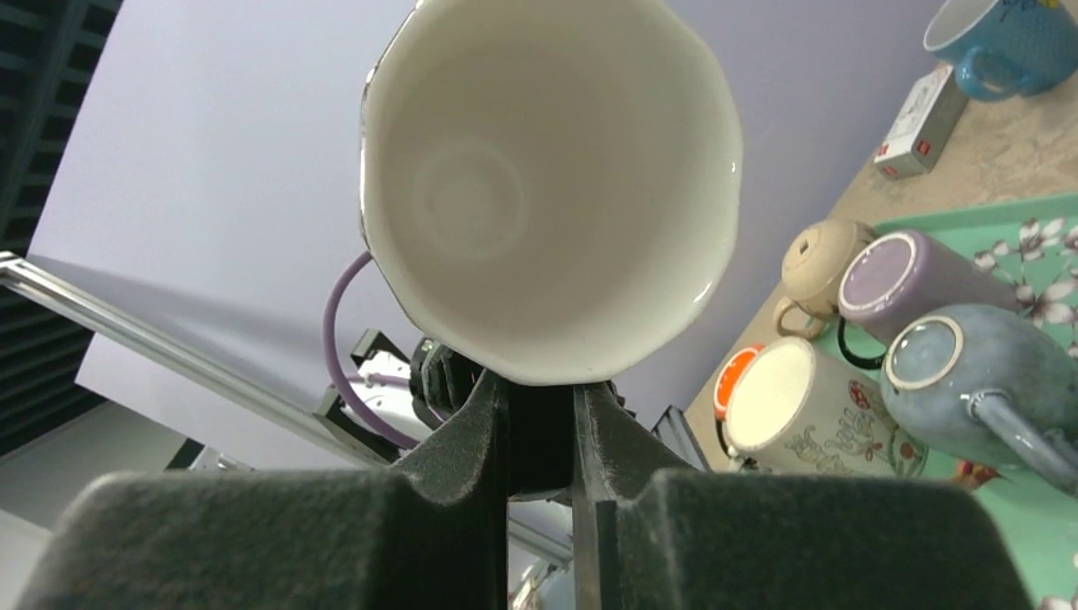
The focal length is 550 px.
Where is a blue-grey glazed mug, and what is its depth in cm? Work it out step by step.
Location: (978, 380)
Edge pixels: (970, 460), (1018, 316)
Apparent size = √((1018 − 970)² + (460 − 316)²) = 152 px
True size ≈ 8.9 cm
Depth = focal length × true size ÷ apparent size = 550 × 8.9 ÷ 152 = 32.2 cm
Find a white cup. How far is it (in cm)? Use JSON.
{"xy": [552, 158], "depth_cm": 13.9}
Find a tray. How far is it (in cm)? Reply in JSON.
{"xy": [1016, 235], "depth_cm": 43.5}
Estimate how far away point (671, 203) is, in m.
0.130
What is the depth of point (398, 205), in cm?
11.8
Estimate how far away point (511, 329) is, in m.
0.128
